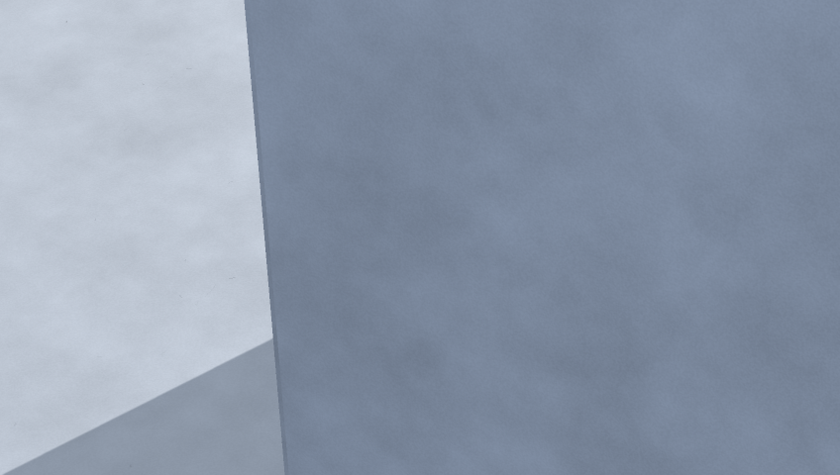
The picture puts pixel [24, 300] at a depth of 113 cm.
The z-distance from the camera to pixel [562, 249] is 83 cm.
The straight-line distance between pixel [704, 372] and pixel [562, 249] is 6 cm.
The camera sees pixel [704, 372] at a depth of 83 cm.
